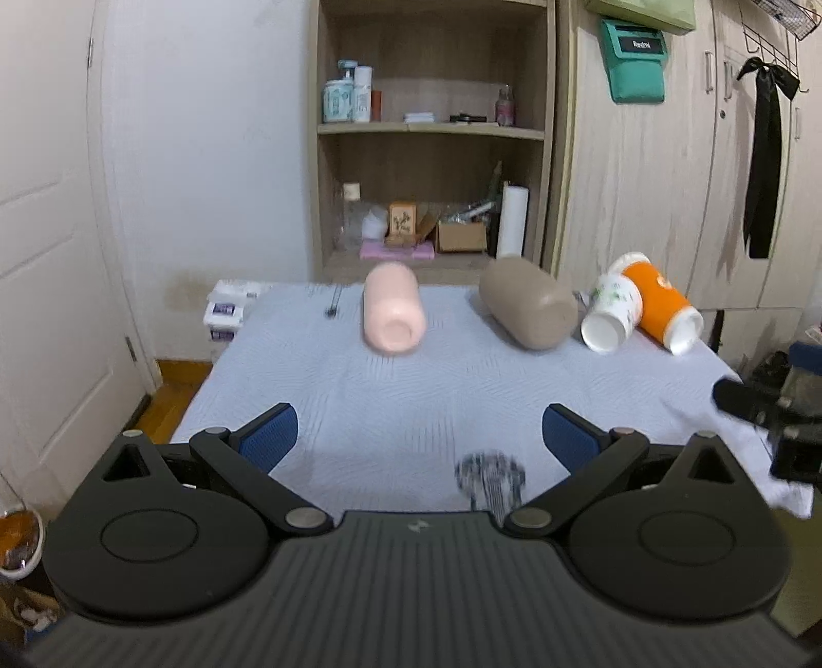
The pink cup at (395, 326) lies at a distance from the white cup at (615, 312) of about 0.233 m.
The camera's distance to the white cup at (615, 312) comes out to 0.372 m.
